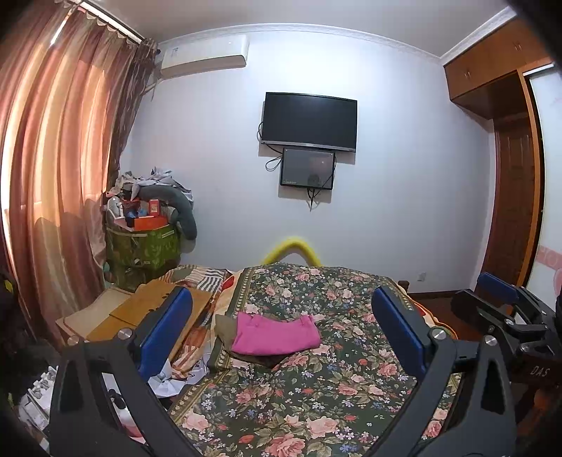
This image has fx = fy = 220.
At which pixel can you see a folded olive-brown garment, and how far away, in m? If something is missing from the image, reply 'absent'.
(x=224, y=327), 0.61 metres

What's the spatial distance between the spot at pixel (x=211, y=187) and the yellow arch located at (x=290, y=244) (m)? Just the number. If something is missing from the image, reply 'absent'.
0.81

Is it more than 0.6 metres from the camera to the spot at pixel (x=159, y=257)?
yes

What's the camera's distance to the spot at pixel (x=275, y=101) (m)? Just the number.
1.49

